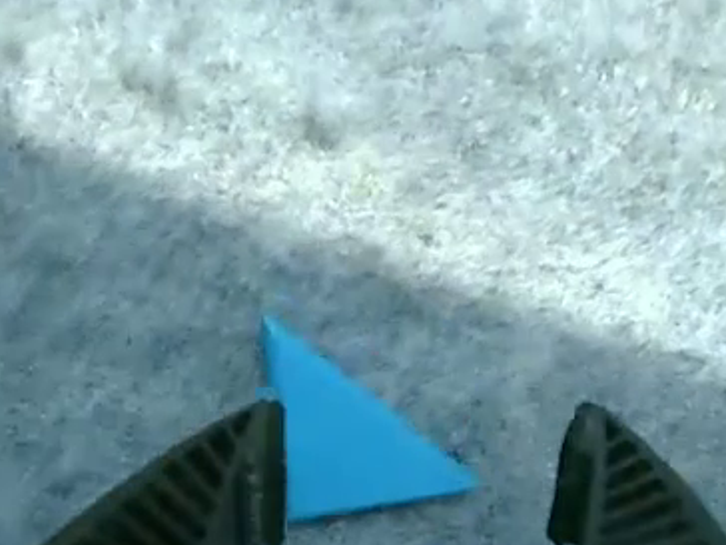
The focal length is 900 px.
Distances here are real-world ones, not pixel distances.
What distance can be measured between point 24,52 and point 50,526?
0.254ft

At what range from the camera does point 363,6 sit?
0.146m

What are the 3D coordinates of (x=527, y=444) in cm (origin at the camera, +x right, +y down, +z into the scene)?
(3.0, 3.1, 16.4)

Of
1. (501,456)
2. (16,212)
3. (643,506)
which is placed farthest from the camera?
(501,456)

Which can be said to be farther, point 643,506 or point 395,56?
point 395,56

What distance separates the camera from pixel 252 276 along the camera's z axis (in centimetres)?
15.0

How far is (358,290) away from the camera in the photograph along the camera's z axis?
0.505 feet

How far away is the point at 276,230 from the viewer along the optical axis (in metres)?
0.150

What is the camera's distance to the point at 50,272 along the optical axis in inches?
5.68

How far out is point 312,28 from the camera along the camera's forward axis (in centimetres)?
14.5

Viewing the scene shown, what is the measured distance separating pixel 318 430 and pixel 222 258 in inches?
1.28

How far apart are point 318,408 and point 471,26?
0.068 m

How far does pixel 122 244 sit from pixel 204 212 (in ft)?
0.047

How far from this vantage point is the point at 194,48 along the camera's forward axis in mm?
142

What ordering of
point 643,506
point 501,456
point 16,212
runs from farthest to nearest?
point 501,456
point 16,212
point 643,506

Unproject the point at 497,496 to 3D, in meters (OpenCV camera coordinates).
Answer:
(0.024, 0.041, 0.165)

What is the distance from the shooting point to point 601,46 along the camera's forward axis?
0.155 meters

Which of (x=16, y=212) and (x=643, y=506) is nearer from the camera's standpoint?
(x=643, y=506)

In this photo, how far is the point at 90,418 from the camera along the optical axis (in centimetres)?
14.9

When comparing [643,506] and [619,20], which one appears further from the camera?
[619,20]

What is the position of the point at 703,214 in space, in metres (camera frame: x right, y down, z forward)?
(0.061, -0.010, 0.162)

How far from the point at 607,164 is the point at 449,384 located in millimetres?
47
